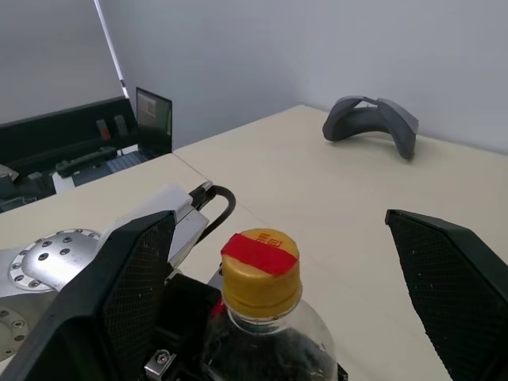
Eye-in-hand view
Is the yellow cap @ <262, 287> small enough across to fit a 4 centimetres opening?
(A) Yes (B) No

A

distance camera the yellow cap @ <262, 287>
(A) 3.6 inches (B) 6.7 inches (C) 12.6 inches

A

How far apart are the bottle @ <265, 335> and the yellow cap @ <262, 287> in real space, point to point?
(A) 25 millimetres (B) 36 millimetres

A

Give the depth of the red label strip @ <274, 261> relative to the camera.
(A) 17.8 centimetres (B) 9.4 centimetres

B

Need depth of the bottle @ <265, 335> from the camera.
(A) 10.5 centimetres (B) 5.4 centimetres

A

